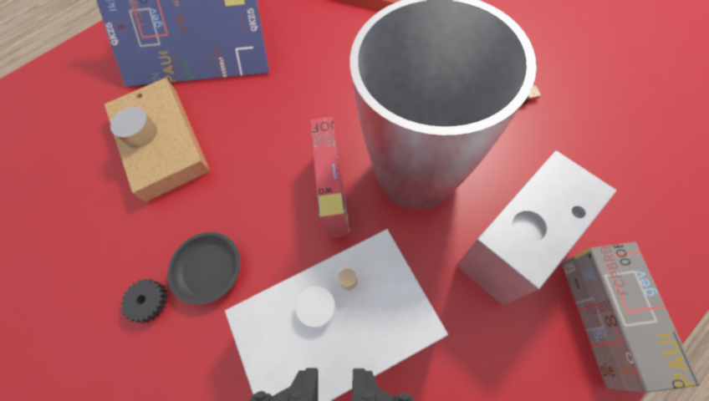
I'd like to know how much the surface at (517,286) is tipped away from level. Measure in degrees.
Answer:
About 90 deg
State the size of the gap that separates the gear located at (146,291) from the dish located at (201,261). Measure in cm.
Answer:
About 0.6 cm
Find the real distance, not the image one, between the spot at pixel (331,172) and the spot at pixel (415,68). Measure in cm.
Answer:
About 9.5 cm
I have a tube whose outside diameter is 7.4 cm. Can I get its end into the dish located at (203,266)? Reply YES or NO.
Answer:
NO
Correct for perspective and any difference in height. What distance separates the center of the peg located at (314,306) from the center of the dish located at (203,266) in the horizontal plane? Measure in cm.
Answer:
About 10.2 cm
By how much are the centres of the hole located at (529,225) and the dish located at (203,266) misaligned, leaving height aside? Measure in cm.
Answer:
About 22.8 cm
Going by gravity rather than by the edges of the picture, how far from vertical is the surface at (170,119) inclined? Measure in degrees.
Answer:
About 90 deg
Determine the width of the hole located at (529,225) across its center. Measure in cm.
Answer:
About 2.1 cm
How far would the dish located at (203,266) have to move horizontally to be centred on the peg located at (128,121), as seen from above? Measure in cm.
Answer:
About 14.1 cm
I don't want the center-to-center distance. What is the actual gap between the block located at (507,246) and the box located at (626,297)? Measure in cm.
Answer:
About 1.3 cm
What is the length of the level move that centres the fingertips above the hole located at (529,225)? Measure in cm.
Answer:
About 14.5 cm
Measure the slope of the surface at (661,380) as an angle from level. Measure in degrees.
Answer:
About 0 deg
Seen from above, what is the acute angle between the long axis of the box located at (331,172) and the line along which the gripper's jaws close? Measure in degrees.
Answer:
About 82 deg
